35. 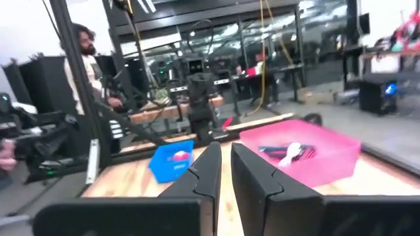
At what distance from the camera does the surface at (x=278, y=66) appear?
479 centimeters
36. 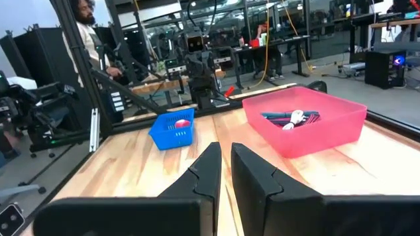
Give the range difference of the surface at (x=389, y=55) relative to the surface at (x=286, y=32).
-173 centimeters
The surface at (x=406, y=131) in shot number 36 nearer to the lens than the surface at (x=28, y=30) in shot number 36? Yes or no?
yes
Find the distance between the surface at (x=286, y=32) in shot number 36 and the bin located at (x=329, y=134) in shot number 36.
467 centimeters
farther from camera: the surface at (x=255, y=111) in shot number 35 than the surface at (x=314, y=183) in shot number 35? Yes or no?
yes
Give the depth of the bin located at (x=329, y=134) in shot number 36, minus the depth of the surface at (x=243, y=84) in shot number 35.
-430 centimeters
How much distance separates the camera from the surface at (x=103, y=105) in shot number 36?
72 centimeters
